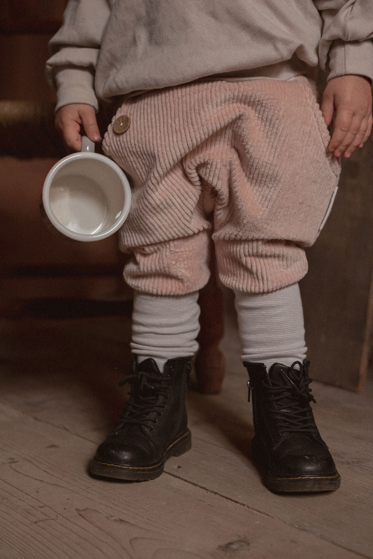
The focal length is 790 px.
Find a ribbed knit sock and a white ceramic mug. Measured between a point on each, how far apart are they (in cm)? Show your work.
Ribbed knit sock: at (271, 326), depth: about 77.8 cm
White ceramic mug: at (86, 195), depth: about 79.6 cm
Difference in the image plane: about 22.6 cm
Depth difference = 79.6 - 77.8 = 1.8 cm
Total distance = sqrt(difference in the image plane^2 + depth difference^2) = sqrt(22.6^2 + 1.8^2) = 22.7 cm
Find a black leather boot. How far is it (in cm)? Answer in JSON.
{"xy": [288, 430], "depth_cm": 75.1}
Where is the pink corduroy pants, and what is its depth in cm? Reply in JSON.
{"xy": [223, 184], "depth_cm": 75.8}
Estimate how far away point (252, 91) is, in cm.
73.1
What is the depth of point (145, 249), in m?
0.785
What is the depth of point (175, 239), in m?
0.781
